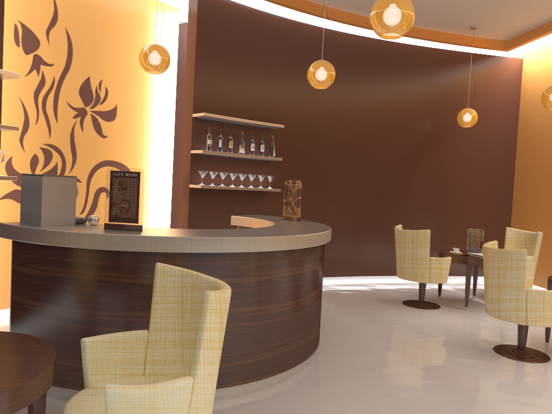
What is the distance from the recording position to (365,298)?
6.44 m

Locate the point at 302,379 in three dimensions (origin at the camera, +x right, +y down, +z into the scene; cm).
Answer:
(20, 130, 360)

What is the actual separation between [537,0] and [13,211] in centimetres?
679

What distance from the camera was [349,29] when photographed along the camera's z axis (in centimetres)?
727

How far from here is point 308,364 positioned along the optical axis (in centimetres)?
393

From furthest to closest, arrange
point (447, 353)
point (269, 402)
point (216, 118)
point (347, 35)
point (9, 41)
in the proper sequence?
point (347, 35), point (216, 118), point (9, 41), point (447, 353), point (269, 402)

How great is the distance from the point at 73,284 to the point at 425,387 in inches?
102

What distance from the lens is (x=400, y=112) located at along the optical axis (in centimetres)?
759

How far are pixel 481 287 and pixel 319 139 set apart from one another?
11.6 feet

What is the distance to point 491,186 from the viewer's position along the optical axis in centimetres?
804

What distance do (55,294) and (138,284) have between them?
56 centimetres

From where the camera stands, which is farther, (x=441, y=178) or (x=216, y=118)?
(x=441, y=178)

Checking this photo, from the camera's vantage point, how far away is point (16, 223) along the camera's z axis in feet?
10.6

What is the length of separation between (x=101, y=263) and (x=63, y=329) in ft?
1.64

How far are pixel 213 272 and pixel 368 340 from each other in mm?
2181

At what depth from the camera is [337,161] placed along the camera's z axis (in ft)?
23.8

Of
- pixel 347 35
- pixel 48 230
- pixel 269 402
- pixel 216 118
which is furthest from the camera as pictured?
pixel 347 35

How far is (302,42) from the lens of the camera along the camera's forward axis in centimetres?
684

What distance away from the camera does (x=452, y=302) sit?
6457 mm

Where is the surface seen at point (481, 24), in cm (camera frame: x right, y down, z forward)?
(305, -271, 710)

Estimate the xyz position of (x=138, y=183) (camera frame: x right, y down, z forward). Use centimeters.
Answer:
(-91, -15, 315)

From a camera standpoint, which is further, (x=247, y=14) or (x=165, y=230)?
(x=247, y=14)

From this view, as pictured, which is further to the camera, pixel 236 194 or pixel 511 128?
pixel 511 128
